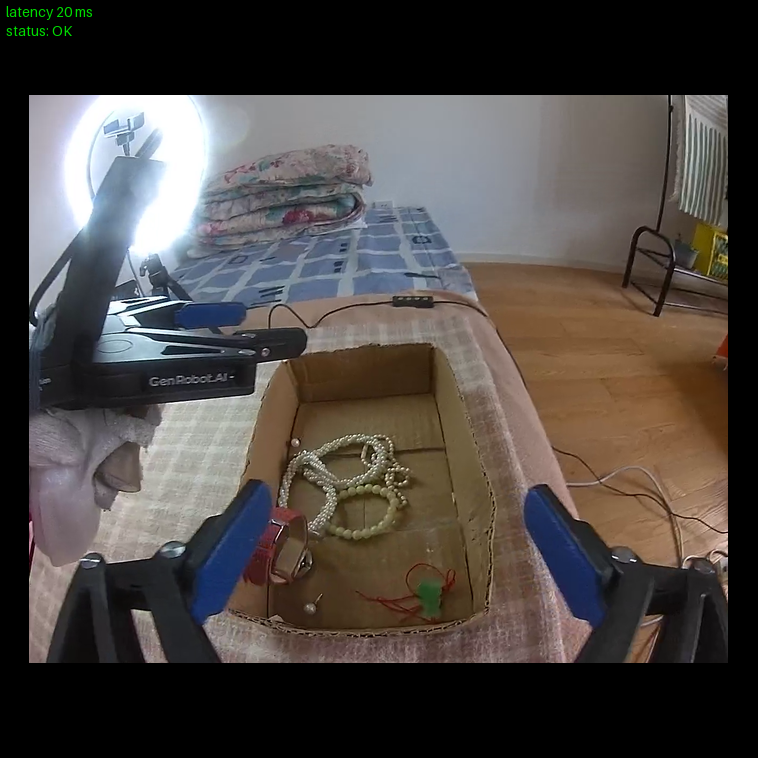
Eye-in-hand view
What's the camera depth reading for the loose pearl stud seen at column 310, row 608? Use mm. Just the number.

197

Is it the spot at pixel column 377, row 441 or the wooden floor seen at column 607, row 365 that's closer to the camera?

spot at pixel column 377, row 441

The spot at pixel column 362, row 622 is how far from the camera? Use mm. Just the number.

188

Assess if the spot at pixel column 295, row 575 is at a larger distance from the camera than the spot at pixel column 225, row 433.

no

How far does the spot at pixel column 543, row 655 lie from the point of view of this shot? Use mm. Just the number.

147

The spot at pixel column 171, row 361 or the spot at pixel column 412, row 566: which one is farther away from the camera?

spot at pixel column 412, row 566

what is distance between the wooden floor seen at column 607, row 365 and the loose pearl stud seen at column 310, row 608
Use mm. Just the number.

1076

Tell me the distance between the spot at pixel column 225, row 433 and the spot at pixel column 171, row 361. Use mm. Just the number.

268

